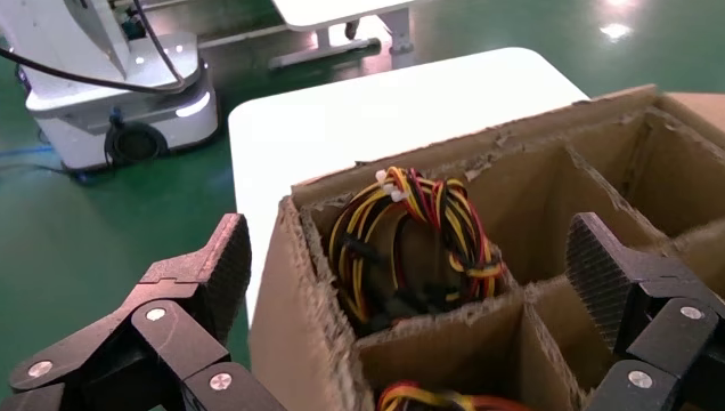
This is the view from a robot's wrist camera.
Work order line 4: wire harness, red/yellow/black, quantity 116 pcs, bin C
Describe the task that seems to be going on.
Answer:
A gripper seems to be picking up or placing bundled cables in a divided cardboard box.
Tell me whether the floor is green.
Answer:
Yes, the floor is green.
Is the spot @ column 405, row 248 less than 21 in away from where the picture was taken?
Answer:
yes
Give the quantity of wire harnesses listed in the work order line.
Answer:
The work order line lists 116 pcs of wire harnesses.
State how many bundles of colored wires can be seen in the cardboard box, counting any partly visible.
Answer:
Two bundles
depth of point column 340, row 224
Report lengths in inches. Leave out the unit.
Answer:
11
